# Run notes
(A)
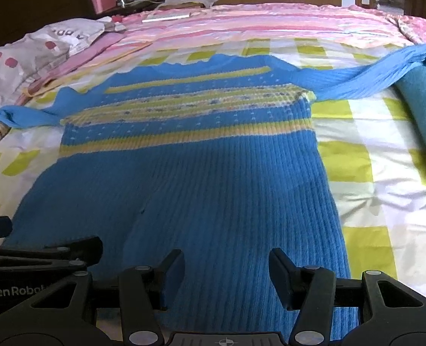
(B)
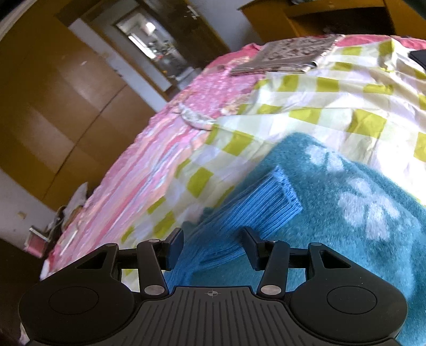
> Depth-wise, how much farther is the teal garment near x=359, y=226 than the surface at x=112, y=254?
1.2 inches.
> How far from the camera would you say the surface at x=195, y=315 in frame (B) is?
1.8 inches.
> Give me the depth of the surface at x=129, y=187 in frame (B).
25.8 inches.
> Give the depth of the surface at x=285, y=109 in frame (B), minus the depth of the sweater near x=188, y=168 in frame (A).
3.4 inches.
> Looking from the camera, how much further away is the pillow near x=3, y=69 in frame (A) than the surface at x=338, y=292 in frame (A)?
17.8 inches.
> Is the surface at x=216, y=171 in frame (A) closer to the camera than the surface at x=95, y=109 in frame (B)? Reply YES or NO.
YES.
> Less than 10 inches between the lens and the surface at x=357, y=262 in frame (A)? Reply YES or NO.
YES.
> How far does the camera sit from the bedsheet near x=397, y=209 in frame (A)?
8.4 inches.
